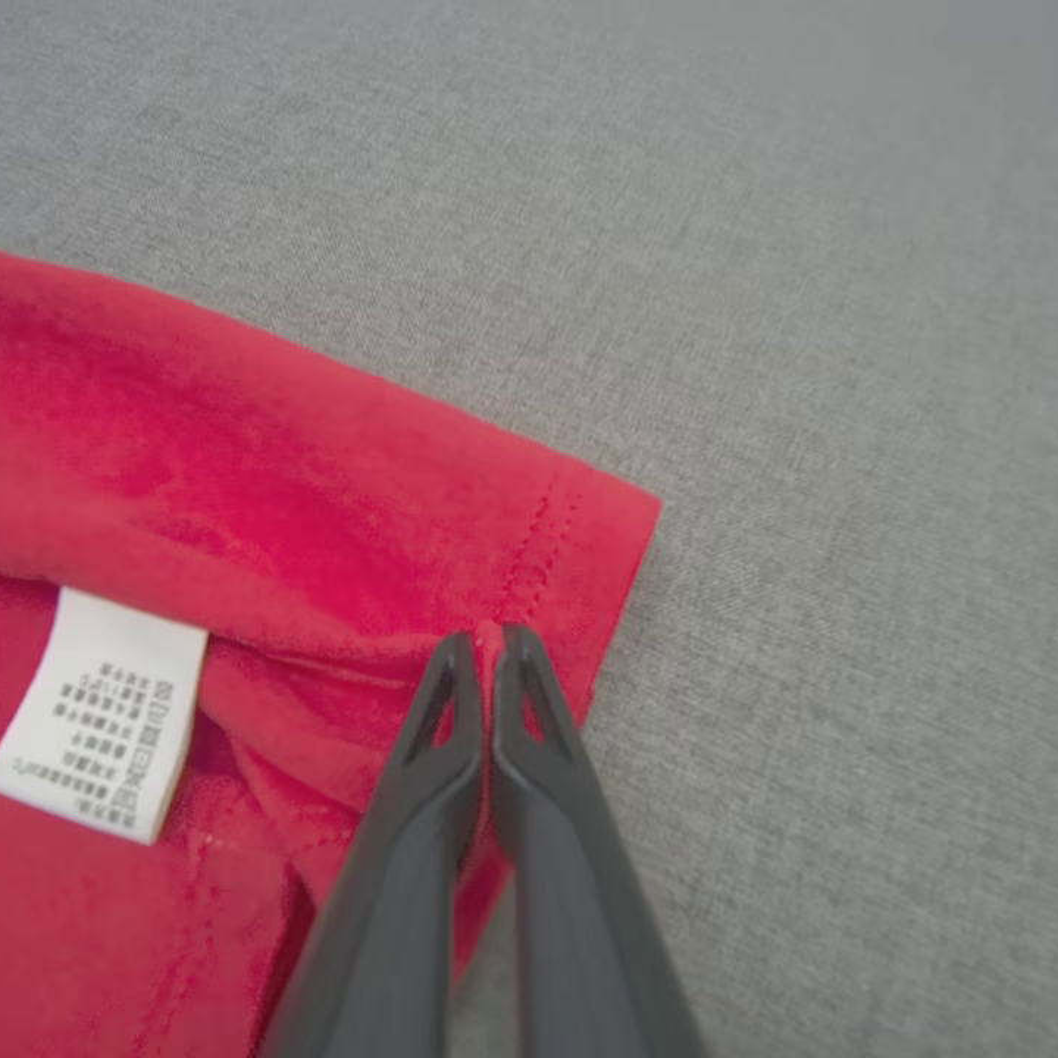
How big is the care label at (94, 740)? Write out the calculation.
Physical size ~ 3.1 cm
Endpoints: (67, 818), (139, 611)
Apparent size = sqrt((139 - 67)**2 + (818 - 611)**2) = 219 px
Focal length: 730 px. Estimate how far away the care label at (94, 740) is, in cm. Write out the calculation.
Distance from the camera = focal length * physical size / apparent size = 730 * 3.1 / 219 = 10.3 cm
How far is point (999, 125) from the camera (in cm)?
17.6
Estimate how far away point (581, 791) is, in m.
0.072
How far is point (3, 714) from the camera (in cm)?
11.3
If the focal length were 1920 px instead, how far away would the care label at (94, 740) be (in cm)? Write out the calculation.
Distance from the camera = focal length * physical size / apparent size = 1920 * 3.1 / 219 = 27.2 cm
